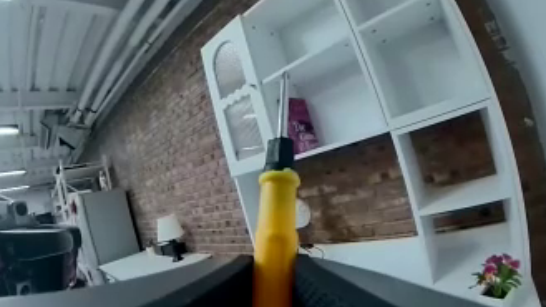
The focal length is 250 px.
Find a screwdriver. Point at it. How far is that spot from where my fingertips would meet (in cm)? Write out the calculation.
Where the fingertips would meet: at (263, 253), depth ≈ 10.7 cm
Screwdriver: at (274, 261), depth ≈ 10.3 cm
Forward = object depth - fingertip depth = 10.3 - 10.7 = -0.4 cm
Right of the fingertips ≈ 0.5 cm
Down from the fingertips ≈ 0.2 cm
Distance = √(forward² + right² + down²) = √((-0.4)² + 0.5² + 0.2²) = 0.7 cm
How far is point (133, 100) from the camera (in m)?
2.516
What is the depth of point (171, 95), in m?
2.016
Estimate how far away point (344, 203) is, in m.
1.160
